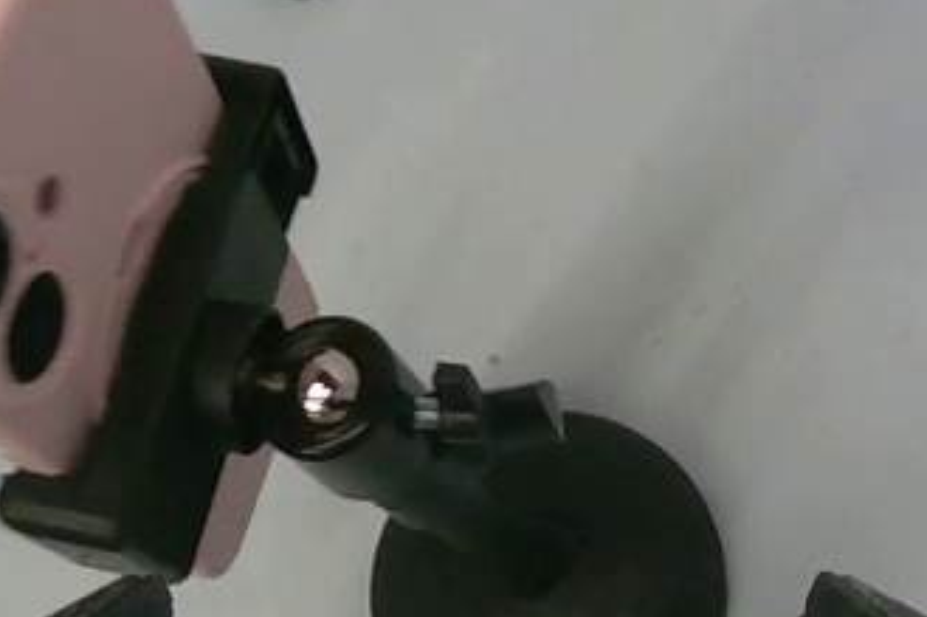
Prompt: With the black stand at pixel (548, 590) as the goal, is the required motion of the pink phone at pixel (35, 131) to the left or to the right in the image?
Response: right

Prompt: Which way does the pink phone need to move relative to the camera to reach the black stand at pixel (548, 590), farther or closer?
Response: farther

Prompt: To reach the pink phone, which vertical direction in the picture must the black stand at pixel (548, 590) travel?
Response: up

